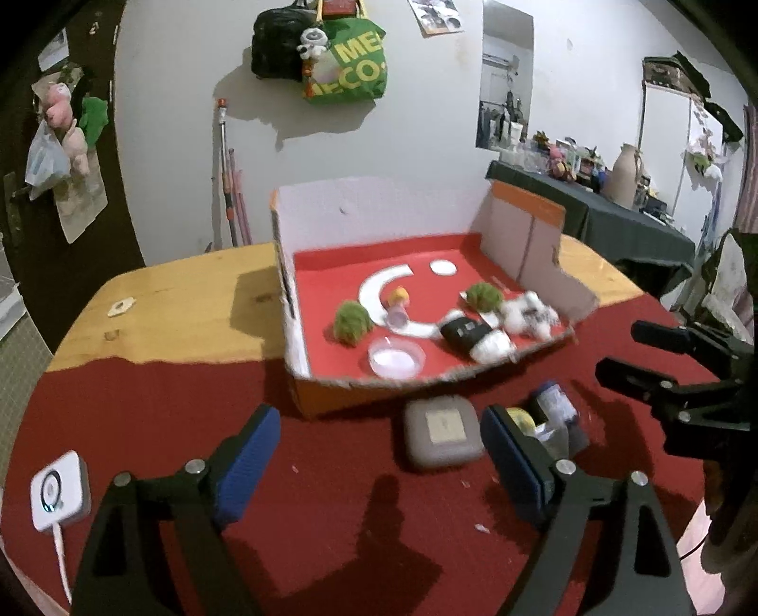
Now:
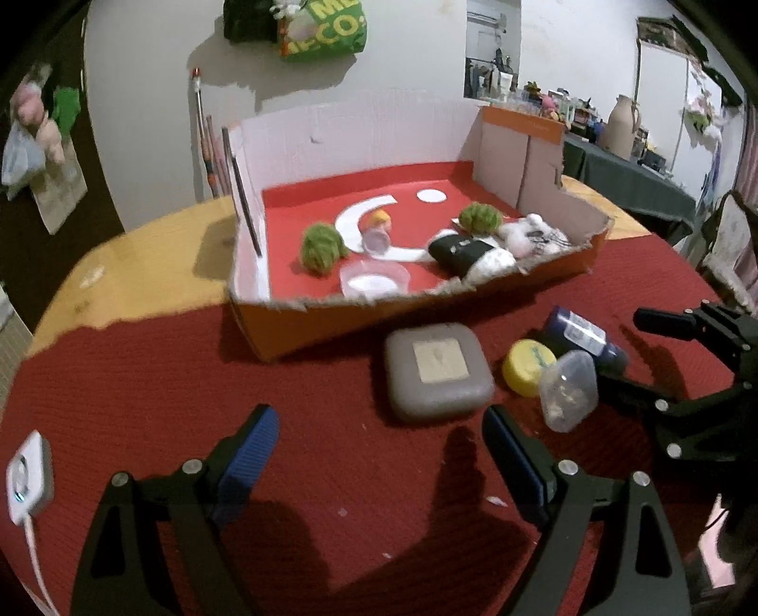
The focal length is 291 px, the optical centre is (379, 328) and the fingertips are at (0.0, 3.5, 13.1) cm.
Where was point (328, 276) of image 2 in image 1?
[355, 346]
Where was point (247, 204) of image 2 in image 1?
[286, 274]
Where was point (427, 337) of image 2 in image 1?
[436, 408]
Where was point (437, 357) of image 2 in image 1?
[443, 424]
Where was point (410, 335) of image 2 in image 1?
[424, 405]
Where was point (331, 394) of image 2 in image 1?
[360, 446]
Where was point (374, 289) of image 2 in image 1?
[397, 369]
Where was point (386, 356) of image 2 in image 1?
[404, 421]
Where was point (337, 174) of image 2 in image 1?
[361, 242]
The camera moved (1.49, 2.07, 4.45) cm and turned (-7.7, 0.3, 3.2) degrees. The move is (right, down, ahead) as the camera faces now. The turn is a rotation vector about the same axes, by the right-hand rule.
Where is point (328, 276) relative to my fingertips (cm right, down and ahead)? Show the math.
Match in image 1: (355, 346)
Lens distortion: too large to triangulate
Depth: about 19.8 cm
Right of the camera = (x - centre x) * depth / focal length = (328 - 379) * 19.8 / 291 = -3.5 cm
Down from the camera = (y - centre y) * depth / focal length = (276 - 328) * 19.8 / 291 = -3.5 cm
Offset = (right, down, depth) - fingertips = (-3.5, -3.5, 19.8) - (0.0, 3.5, 13.1) = (-3.5, -7.0, 6.7) cm
Between the fingers? no
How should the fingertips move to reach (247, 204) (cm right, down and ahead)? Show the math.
Match in image 1: (286, 274)
Lens distortion: too large to triangulate
Depth: about 19.1 cm
Right of the camera: about -10.1 cm
Down from the camera: about -9.4 cm
Offset = (right, down, depth) - fingertips = (-10.1, -9.4, 19.1) - (0.0, 3.5, 13.1) = (-10.1, -12.9, 6.0) cm
Between the fingers? no
